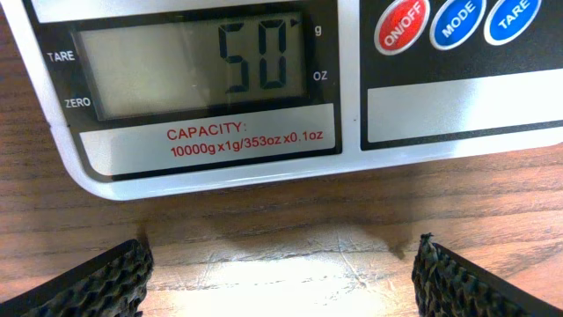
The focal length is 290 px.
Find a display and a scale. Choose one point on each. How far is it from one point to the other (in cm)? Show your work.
Display: at (169, 67), depth ≈ 6.8 cm
Scale: at (206, 95), depth ≈ 7.1 cm
Difference across the image ≈ 1.0 cm
Depth difference = 7.1 − 6.8 = 0.3 cm
Total distance = √(difference across the image² + depth difference²) = √(1.0² + 0.3²) = 1.0 cm
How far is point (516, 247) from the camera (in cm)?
11.2
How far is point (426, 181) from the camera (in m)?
0.102
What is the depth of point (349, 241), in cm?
10.4
